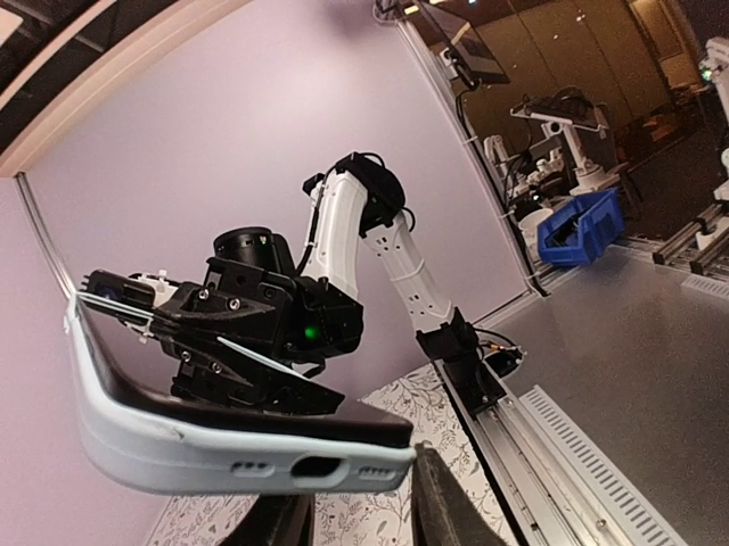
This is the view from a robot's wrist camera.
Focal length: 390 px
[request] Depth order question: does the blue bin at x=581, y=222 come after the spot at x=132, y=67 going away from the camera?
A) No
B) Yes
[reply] A) No
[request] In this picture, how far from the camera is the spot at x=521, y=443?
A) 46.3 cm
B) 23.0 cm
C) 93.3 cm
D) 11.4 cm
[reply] A) 46.3 cm
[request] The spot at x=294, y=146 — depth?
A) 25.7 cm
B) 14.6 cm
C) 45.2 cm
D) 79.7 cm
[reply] D) 79.7 cm
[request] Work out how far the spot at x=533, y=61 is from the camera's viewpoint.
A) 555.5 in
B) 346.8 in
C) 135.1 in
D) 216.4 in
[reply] C) 135.1 in
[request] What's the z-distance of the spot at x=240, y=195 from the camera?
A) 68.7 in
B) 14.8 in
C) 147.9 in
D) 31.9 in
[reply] D) 31.9 in
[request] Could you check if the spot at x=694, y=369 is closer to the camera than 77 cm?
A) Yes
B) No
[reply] A) Yes
